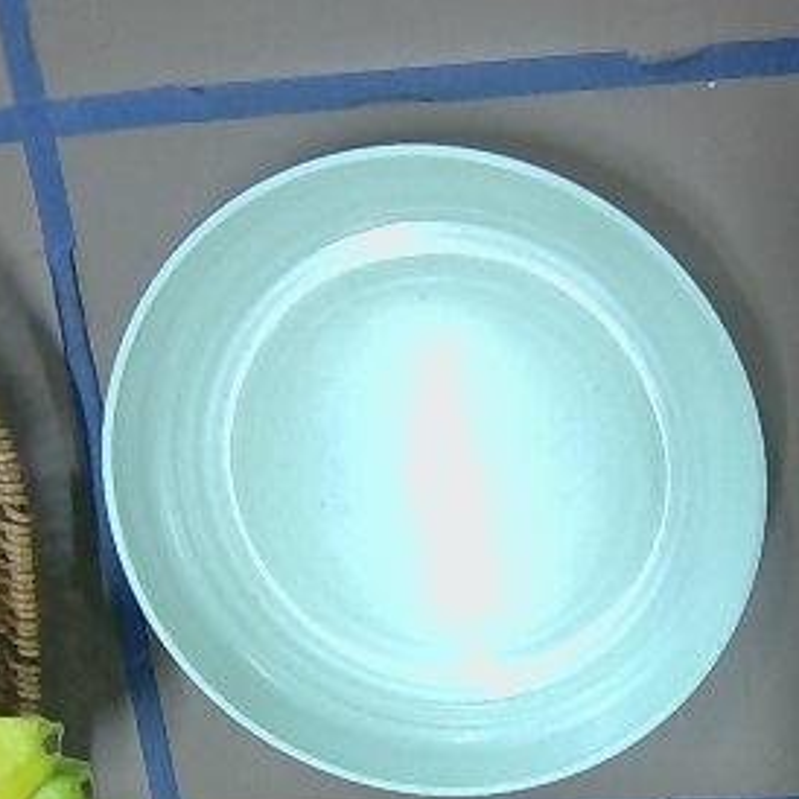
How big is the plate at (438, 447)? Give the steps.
Actual size ≈ 19.3 cm
Edge pixels: (106, 469), (765, 469)
Size in the image = 765 - 106 = 659 px
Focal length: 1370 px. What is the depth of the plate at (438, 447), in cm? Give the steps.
Depth = focal length · actual size / size in the image = 1370 · 19.3 / 659 = 40.1 cm
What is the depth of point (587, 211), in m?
0.370
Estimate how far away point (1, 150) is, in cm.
40.0
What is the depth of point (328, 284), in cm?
39.5
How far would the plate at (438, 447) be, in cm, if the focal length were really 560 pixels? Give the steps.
Depth = focal length · actual size / size in the image = 560 · 19.3 / 659 = 16.4 cm
